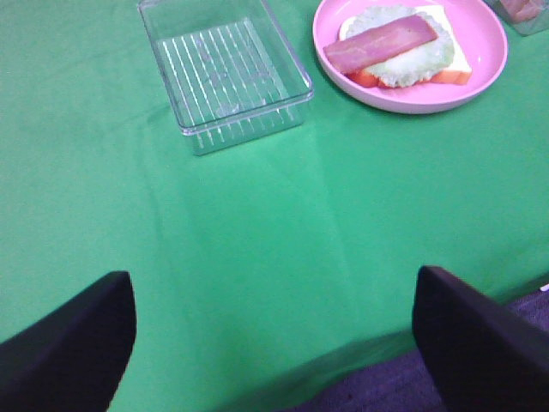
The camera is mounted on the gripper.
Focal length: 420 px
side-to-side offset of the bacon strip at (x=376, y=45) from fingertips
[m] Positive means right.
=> 0.117
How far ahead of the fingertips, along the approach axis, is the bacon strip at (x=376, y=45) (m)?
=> 0.380
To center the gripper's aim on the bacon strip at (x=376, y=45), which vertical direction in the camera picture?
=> up
